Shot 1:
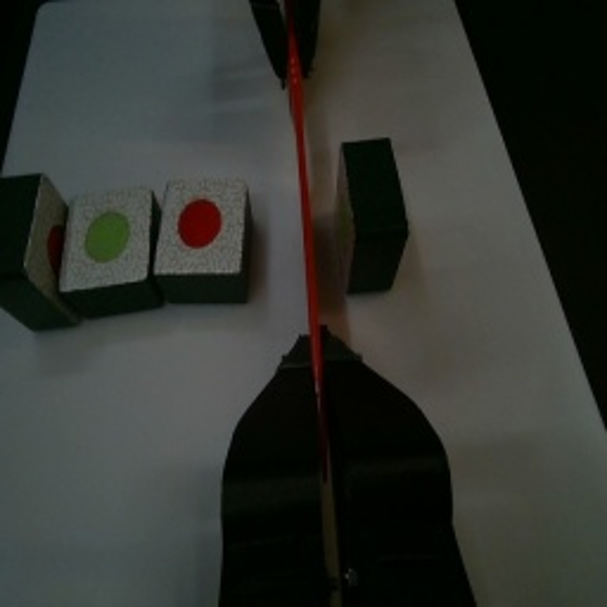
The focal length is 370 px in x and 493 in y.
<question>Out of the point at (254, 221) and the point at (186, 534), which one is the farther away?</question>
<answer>point at (254, 221)</answer>
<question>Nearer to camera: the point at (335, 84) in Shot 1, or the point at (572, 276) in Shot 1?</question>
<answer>point at (572, 276) in Shot 1</answer>
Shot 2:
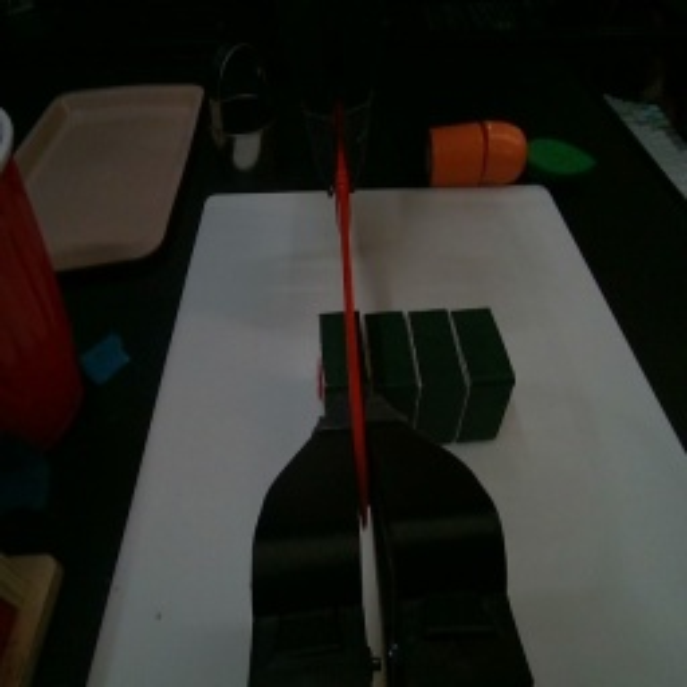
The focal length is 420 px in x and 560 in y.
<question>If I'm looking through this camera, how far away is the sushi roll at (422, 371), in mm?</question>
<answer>179</answer>
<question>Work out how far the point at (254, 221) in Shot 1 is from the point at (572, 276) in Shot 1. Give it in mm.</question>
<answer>141</answer>
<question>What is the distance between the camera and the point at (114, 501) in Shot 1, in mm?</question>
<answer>133</answer>
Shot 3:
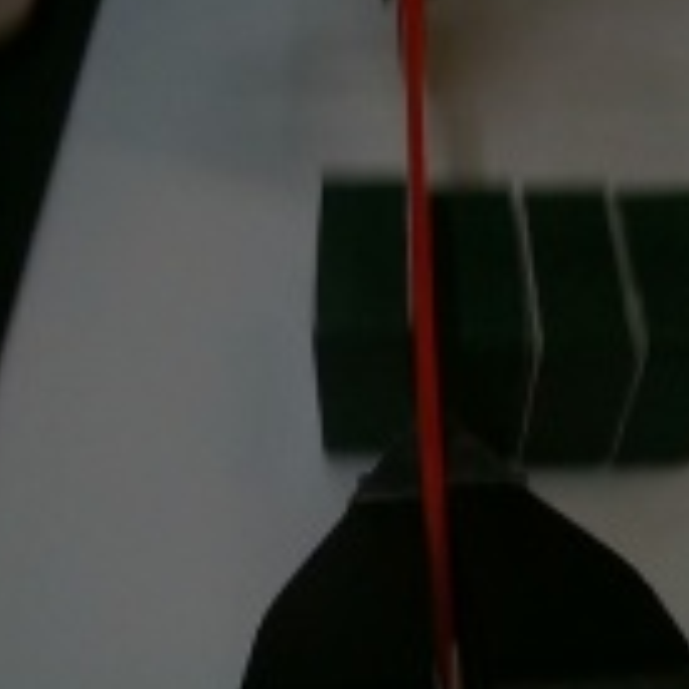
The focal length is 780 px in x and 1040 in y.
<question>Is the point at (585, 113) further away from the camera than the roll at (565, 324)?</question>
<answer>yes</answer>
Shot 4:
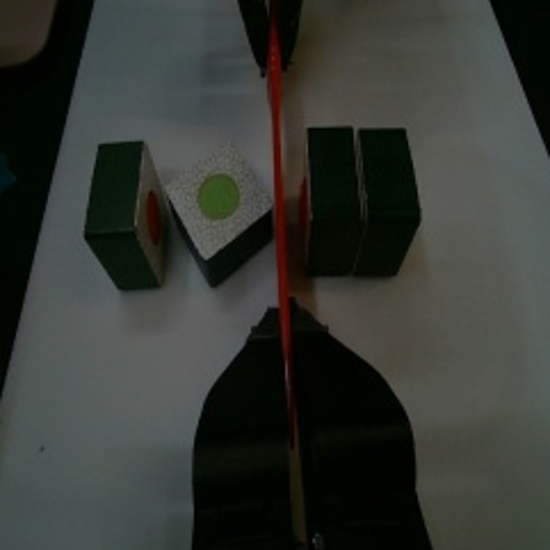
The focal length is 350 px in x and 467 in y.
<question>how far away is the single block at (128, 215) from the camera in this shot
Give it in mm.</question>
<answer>125</answer>
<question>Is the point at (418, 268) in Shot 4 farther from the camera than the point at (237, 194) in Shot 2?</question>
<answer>no</answer>
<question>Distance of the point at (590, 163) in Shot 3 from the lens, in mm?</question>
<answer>235</answer>
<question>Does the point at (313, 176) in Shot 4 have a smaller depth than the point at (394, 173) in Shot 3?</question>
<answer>yes</answer>
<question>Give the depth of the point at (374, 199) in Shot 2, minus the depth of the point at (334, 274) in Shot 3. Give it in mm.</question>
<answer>160</answer>
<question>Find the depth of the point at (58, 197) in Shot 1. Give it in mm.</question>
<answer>146</answer>
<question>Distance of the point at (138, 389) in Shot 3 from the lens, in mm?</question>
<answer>201</answer>
